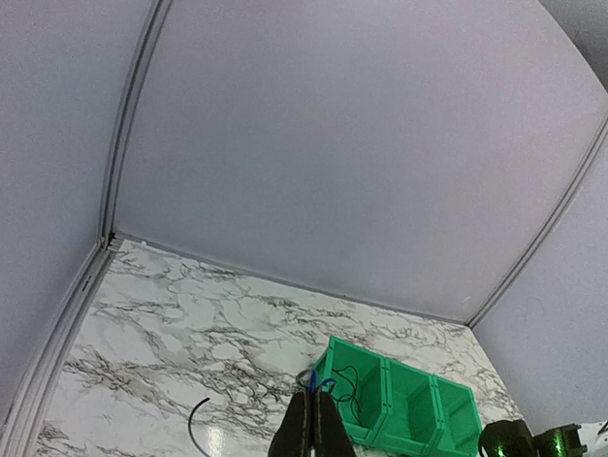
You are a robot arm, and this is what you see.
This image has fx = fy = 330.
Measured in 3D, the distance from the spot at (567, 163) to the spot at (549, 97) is 25 cm.
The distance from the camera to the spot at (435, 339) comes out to 87 cm.
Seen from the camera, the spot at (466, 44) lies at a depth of 58 cm.
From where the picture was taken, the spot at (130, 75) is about 52 cm away.
